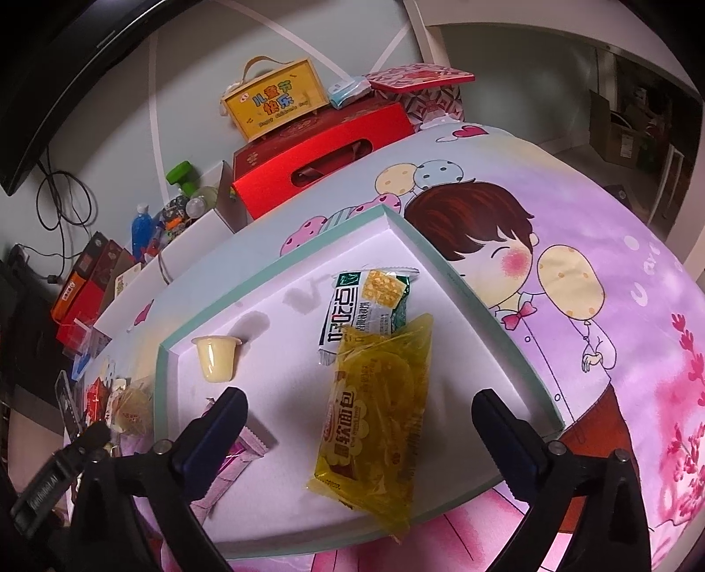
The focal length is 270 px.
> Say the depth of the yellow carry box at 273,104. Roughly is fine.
43 cm
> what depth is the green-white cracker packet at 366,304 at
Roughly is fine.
18 cm
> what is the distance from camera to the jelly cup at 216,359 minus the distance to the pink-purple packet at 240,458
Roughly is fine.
4 cm
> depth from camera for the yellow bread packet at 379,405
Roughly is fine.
13 cm
